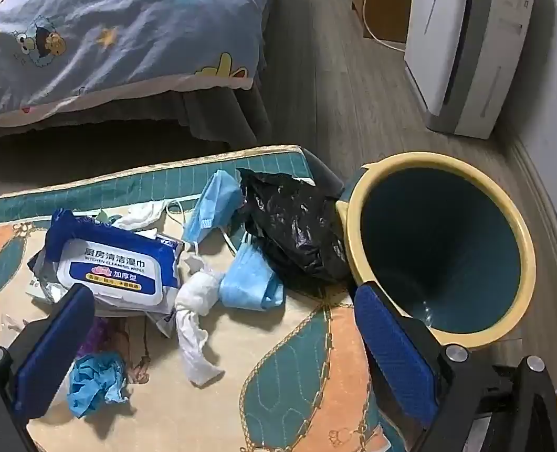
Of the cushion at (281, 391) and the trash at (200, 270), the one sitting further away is the trash.
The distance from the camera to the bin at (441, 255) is 0.50 m.
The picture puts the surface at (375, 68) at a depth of 1.05 m.
